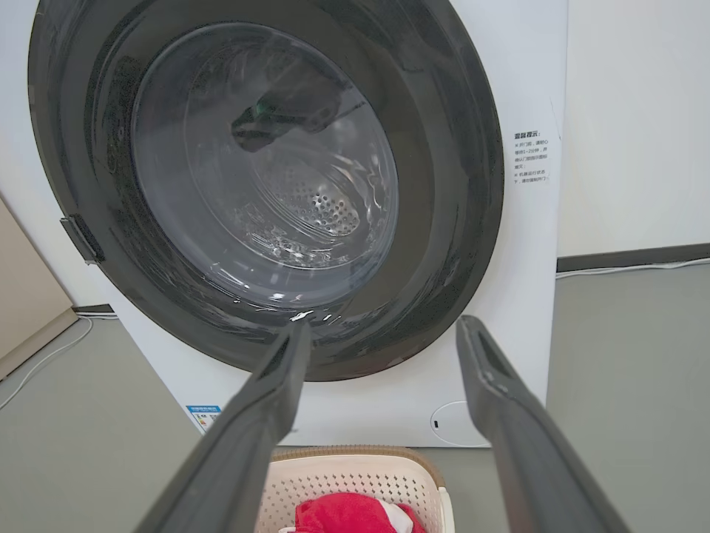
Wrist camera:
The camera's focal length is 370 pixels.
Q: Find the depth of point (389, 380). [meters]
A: 0.493 meters.
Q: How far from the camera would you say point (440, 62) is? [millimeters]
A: 256 millimeters.
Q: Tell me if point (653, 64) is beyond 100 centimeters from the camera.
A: No.
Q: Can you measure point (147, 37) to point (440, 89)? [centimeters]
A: 26.1 centimeters.
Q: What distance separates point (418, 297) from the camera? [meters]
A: 0.366 meters.
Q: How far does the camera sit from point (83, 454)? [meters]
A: 0.796 meters.
